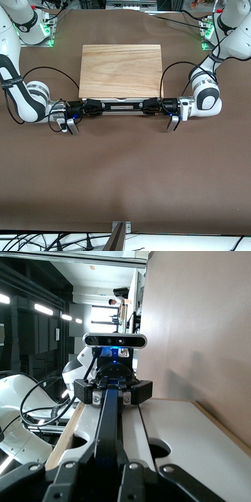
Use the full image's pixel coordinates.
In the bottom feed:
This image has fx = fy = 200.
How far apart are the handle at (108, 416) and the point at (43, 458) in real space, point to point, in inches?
approx 25.4 inches
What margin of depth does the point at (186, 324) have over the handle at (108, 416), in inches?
Looks like 11.2 inches.
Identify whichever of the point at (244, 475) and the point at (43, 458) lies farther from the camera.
That would be the point at (43, 458).
